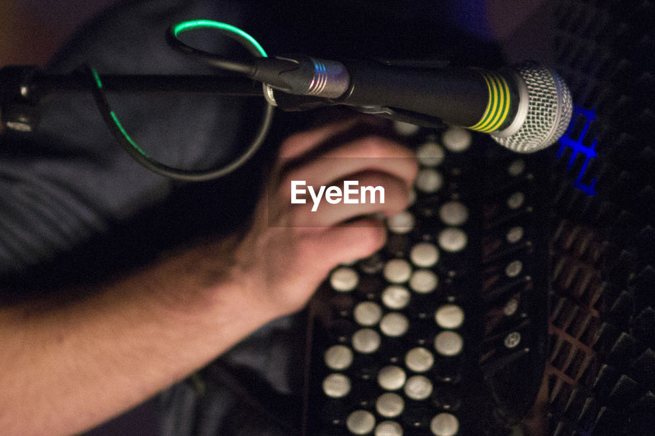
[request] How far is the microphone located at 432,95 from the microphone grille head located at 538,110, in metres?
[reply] 0.07 m
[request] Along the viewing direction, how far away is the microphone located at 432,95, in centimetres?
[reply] 43 cm
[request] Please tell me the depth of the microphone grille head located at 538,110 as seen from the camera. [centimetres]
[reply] 46 cm
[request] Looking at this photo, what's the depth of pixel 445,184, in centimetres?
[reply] 66 cm
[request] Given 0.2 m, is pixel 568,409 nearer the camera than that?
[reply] no
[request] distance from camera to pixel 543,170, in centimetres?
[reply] 59 cm
